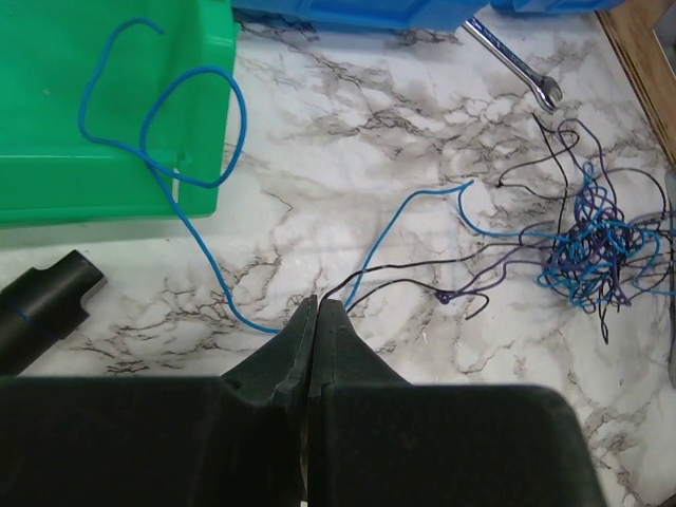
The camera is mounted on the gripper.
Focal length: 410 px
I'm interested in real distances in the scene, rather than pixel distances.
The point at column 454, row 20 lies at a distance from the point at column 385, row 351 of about 198 mm.
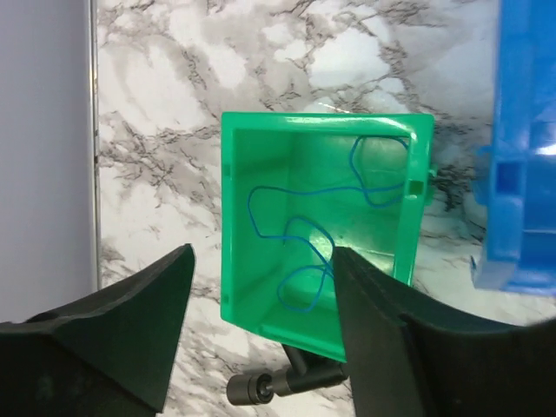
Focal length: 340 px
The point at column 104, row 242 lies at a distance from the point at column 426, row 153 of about 375 mm.
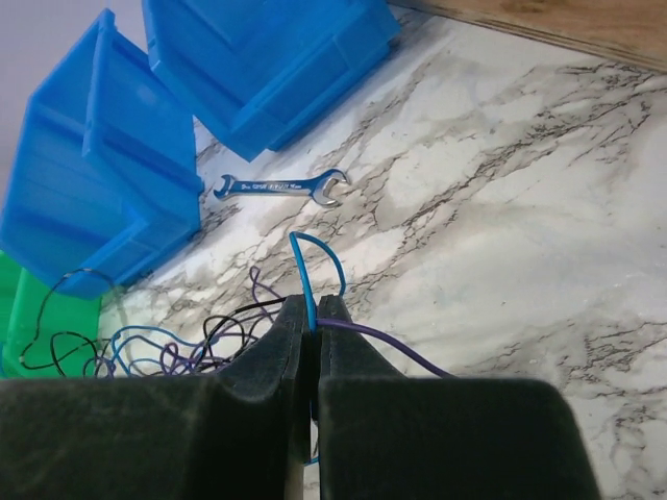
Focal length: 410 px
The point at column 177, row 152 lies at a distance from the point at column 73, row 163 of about 152 mm.
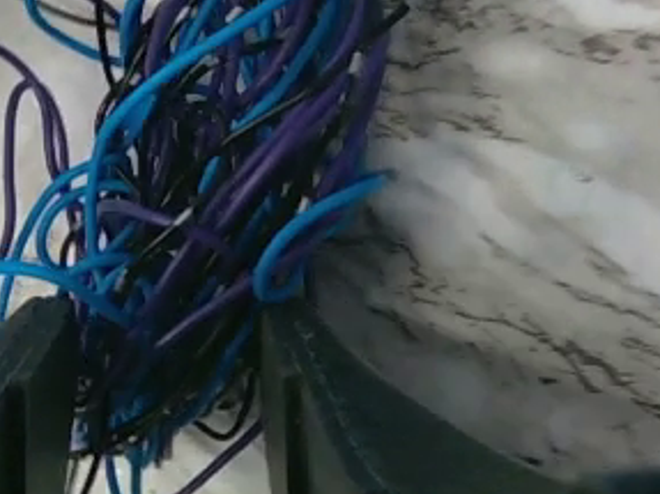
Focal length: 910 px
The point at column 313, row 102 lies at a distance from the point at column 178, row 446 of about 87 mm.
